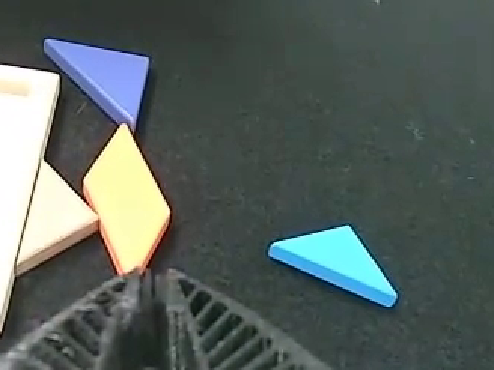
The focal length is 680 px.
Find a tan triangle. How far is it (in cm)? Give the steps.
Pixel: (59, 220)
Edges: (28, 218), (91, 233)
Size in pixels = √((91 − 28)² + (233 − 218)²) = 65 px
Actual size ≈ 2.2 cm
Distance = focal length × actual size ÷ size in pixels = 680 × 2.2 ÷ 65 = 23.0 cm
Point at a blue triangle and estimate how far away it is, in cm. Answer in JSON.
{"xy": [330, 254], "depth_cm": 25.2}
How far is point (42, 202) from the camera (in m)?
0.246
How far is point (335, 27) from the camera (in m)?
0.380
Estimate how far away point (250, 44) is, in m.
0.353
